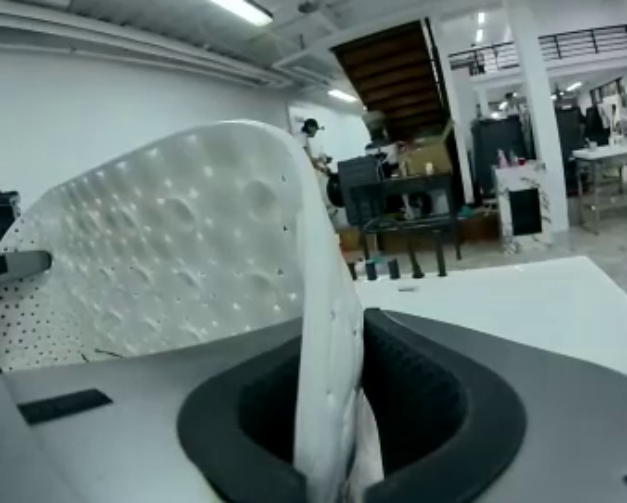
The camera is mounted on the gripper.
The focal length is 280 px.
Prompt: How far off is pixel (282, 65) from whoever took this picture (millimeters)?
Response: About 3131mm

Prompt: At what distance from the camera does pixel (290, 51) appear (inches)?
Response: About 117.4in

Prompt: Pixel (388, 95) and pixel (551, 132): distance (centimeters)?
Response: About 253.6cm

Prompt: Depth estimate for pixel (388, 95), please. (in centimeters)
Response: About 371.7cm

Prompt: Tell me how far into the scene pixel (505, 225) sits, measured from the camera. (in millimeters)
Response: About 2113mm

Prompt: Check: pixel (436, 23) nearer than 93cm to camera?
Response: No

